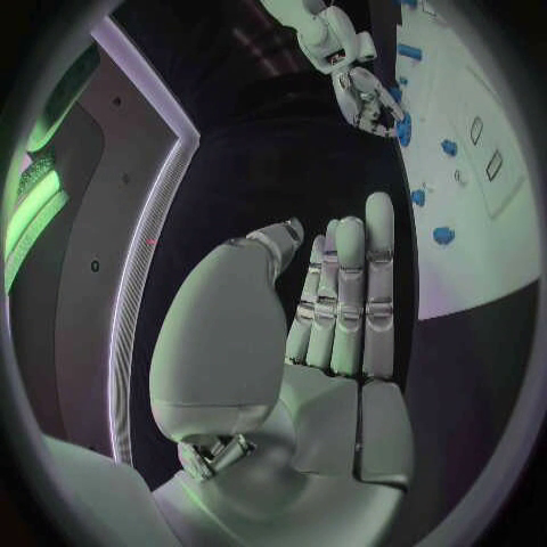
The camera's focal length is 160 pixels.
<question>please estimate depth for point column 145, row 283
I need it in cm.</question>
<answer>Close to 95.5cm.</answer>
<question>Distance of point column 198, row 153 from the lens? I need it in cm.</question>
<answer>I'd estimate 106.7cm.</answer>
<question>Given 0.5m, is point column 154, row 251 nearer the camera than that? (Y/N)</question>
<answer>N</answer>
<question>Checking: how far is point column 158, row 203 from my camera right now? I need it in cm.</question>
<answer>95.6cm from the camera.</answer>
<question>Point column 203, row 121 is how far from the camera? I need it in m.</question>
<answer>Point column 203, row 121 sits about 0.995m away.</answer>
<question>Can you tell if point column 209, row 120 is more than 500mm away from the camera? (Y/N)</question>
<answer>Y</answer>
